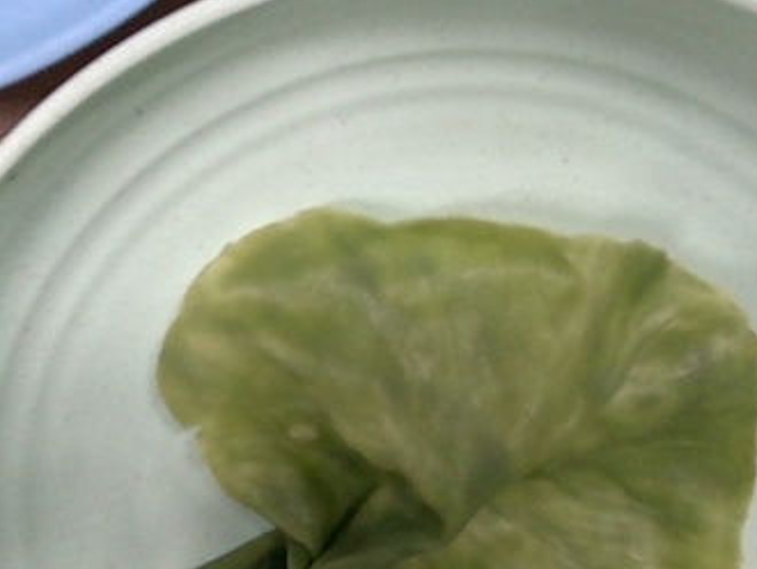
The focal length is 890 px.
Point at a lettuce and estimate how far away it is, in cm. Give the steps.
Position in the image: (492, 423)
Opposite edges: (198, 432), (752, 488)
Size in the image = √((752 − 198)² + (488 − 432)²) = 557 px
Actual size ≈ 9.5 cm
Distance = focal length × actual size ÷ size in the image = 890 × 9.5 ÷ 557 = 15.2 cm
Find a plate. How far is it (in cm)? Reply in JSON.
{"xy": [563, 86], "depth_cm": 13.5}
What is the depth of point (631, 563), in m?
0.150
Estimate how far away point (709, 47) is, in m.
0.127
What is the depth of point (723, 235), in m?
0.143
